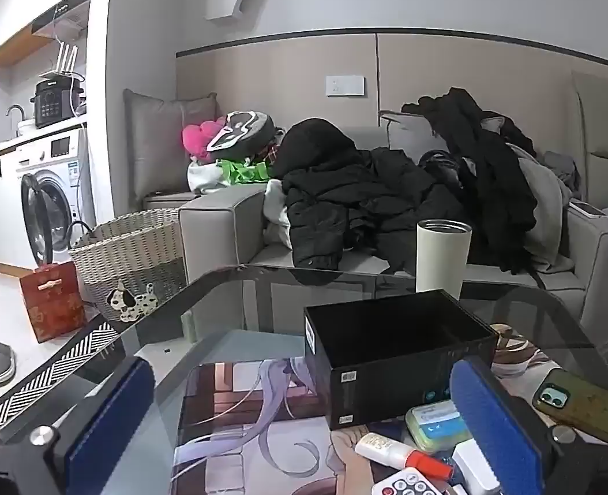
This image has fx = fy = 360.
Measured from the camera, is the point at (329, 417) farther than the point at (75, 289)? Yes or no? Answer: no
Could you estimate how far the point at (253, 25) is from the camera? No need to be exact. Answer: 149 centimetres
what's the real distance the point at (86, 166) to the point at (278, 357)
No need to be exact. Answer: 134 centimetres
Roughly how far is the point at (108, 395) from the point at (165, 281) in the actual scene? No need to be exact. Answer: 117 centimetres
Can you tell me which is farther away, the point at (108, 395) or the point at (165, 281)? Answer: the point at (165, 281)
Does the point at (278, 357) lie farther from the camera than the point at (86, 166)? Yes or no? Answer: no
